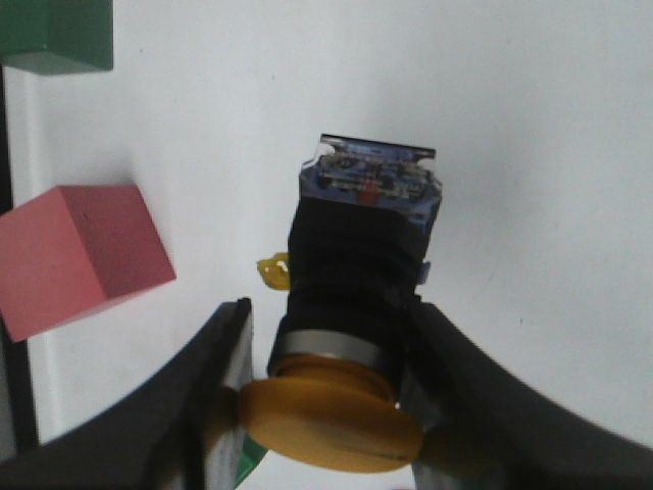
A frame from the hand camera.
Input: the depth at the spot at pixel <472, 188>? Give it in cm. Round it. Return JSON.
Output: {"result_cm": 24}
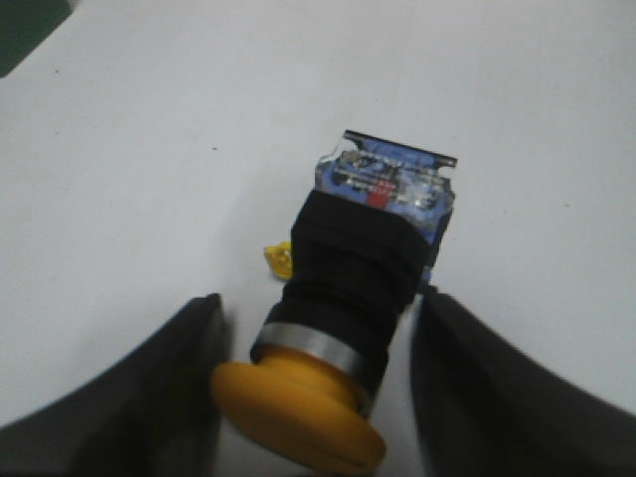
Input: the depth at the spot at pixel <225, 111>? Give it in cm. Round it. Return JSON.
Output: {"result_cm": 19}
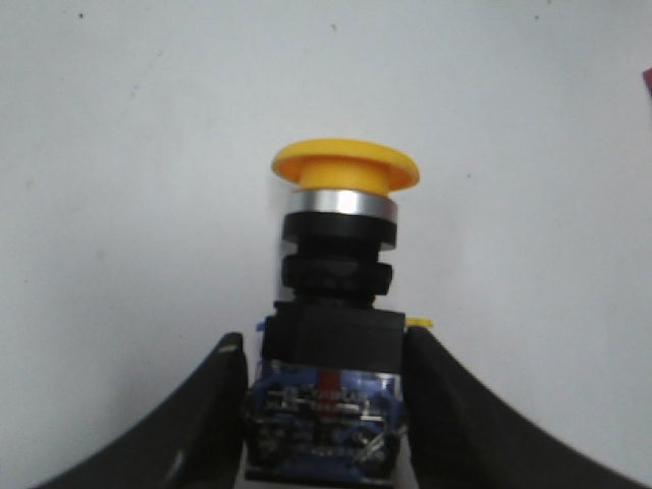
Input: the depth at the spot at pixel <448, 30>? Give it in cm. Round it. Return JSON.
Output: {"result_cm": 17}
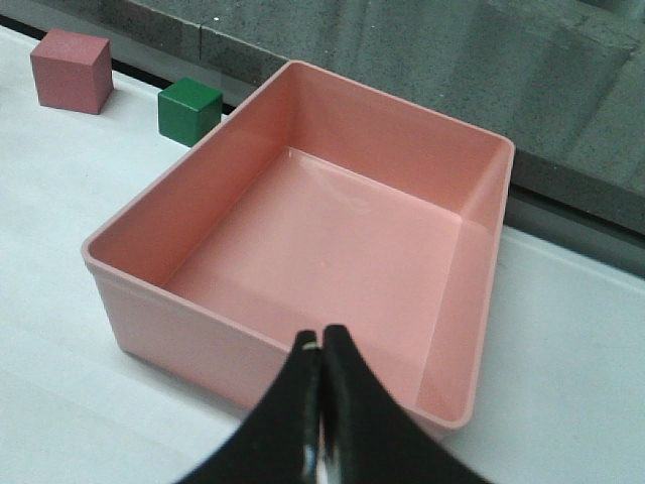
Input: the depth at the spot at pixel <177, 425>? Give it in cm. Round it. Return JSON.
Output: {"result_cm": 33}
